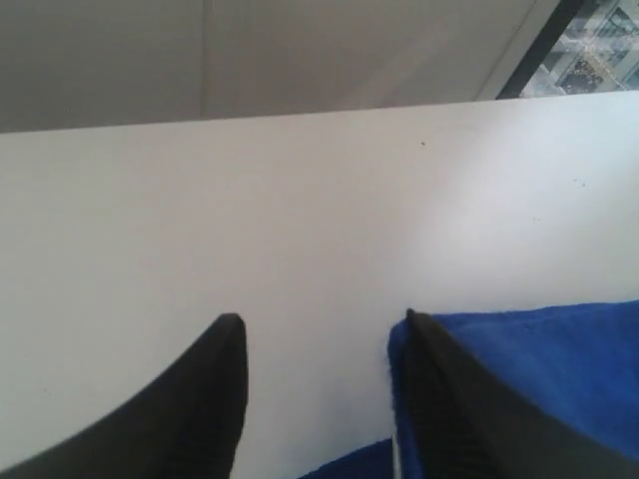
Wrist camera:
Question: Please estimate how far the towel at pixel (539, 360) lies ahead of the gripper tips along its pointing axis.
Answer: Approx. 131 mm.

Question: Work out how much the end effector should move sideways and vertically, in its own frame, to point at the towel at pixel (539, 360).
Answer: 123 mm right / 101 mm down.

